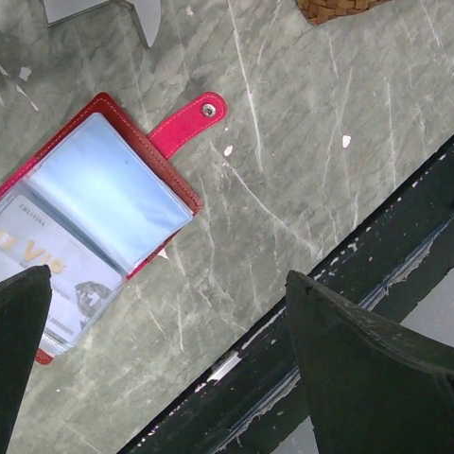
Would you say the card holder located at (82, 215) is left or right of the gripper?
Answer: My answer: left.
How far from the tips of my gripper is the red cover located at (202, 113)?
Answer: 14.9 centimeters, roughly.
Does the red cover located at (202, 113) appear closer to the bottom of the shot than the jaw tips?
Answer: No.
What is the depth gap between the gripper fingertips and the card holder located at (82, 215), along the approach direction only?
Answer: Close to 8.8 centimeters.
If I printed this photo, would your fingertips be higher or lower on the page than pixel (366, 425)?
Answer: In the photo, the fingertips appear higher than pixel (366, 425).
